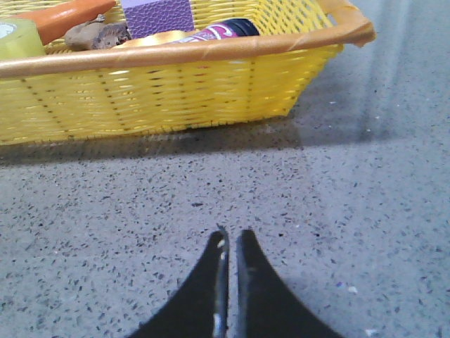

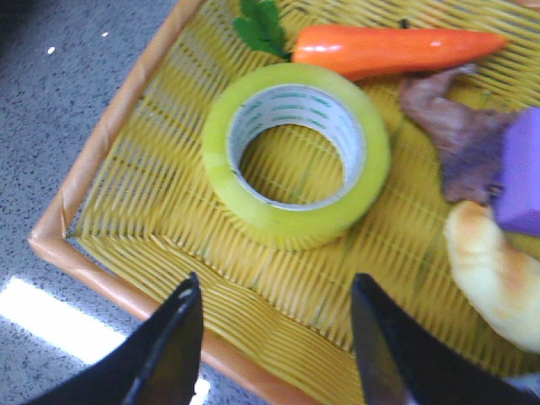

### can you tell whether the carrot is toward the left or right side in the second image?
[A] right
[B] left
A

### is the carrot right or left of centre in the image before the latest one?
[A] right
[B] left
B

